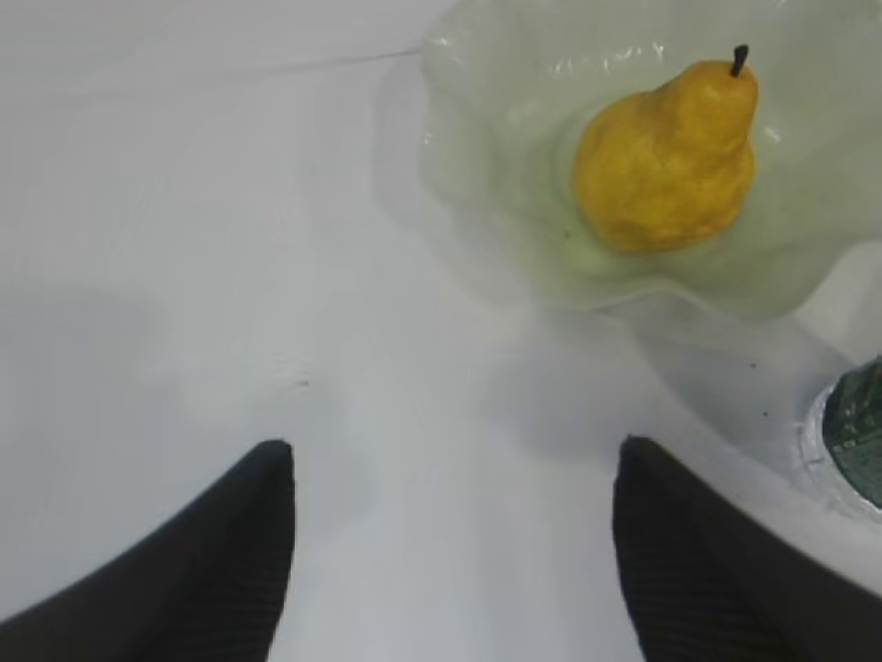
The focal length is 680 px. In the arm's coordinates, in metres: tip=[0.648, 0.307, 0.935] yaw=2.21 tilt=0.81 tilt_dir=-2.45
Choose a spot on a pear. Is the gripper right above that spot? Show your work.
Pear: pixel (664, 159)
Where the gripper would land: (468, 566)
Error right in the image ~ 0.080 m
Error up in the image ~ 0.146 m
Image right, in the arm's axes = (cos(yaw), sin(yaw)) = (cos(2.21), sin(2.21)) = (-0.597, 0.803)
Image up, in the arm's axes = (-sin(yaw), cos(yaw)) = (-0.803, -0.597)
Move = error right * image right + error up * image up = 0.080 * (-0.597, 0.803) + 0.146 * (-0.803, -0.597) = (-0.165, -0.023) m
New position = tip + move = (0.648, 0.307) + (-0.165, -0.023) = (0.483, 0.284) m
Distance to move = sqrt((-0.165)**2 + (-0.023)**2) = 0.167 m
Lined up (within 0.02 m)? 0.167 >= 0.02, so no
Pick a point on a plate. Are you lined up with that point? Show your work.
Plate: pixel (481, 208)
Where the gripper would land: (468, 566)
Error right in the image ~ 0.008 m
Error up in the image ~ 0.138 m
Image right, in the arm's axes = (cos(yaw), sin(yaw)) = (cos(2.21), sin(2.21)) = (-0.597, 0.803)
Image up, in the arm's axes = (-sin(yaw), cos(yaw)) = (-0.803, -0.597)
Move = error right * image right + error up * image up = 0.008 * (-0.597, 0.803) + 0.138 * (-0.803, -0.597) = (-0.116, -0.076) m
New position = tip + move = (0.648, 0.307) + (-0.116, -0.076) = (0.532, 0.231) m
Distance to move = sqrt((-0.116)**2 + (-0.076)**2) = 0.139 m
Lined up (within 0.02 m)? 0.139 >= 0.02, so no
